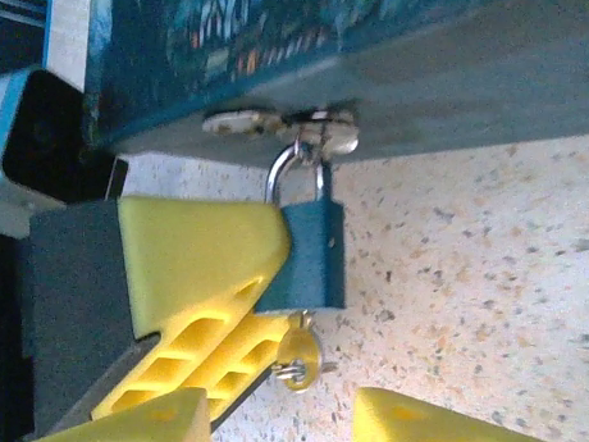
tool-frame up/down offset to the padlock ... up 1.4 centimeters
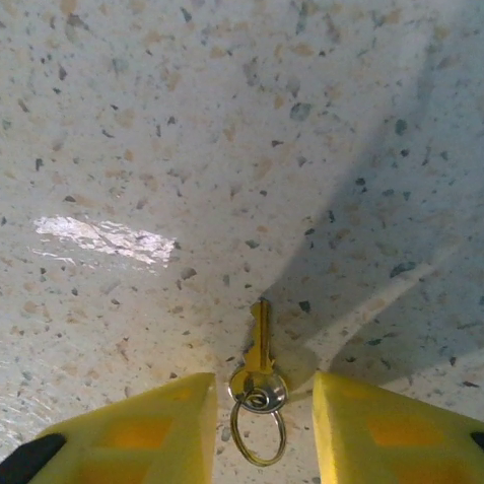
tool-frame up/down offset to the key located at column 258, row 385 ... up 0.2 centimeters
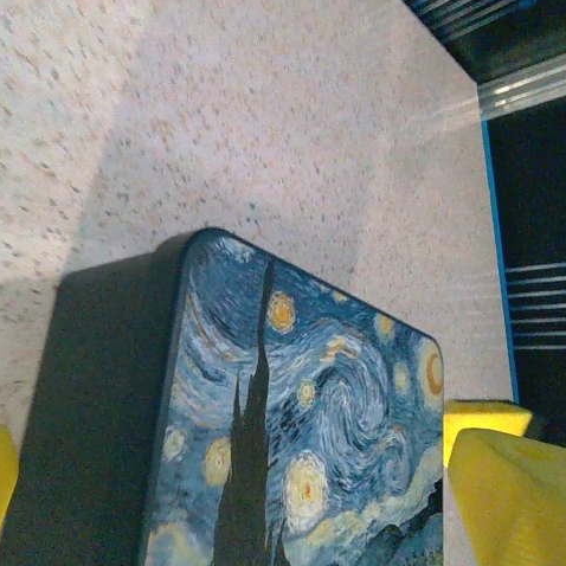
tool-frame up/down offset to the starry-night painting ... down 3.7 centimeters
